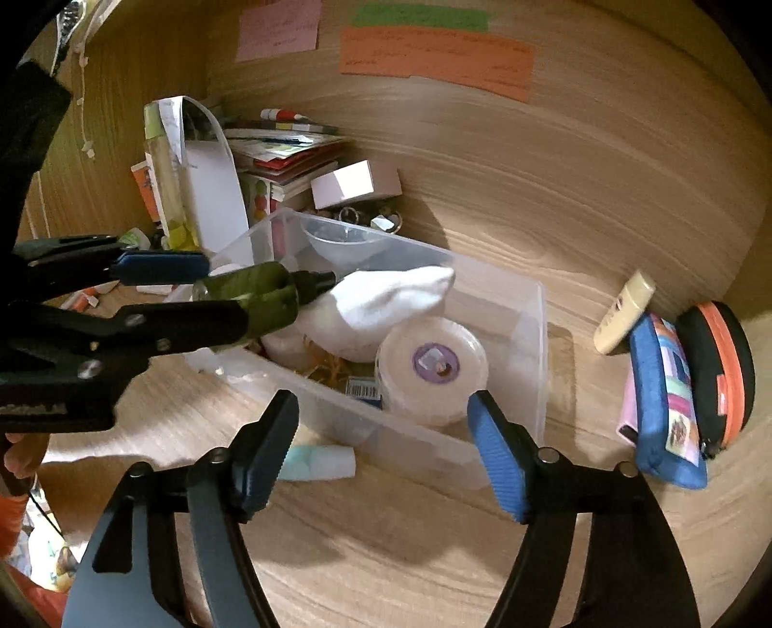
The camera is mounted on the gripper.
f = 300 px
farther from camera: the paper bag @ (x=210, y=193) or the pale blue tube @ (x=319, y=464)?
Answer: the paper bag
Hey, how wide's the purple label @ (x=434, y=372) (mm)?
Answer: 28 mm
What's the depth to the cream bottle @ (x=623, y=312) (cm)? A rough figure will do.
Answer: 22 cm
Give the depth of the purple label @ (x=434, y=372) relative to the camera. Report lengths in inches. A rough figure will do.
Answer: 6 in
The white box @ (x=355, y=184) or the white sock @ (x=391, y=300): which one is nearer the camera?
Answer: the white sock
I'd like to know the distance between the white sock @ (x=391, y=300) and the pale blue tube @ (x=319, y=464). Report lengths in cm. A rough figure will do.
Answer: 11 cm
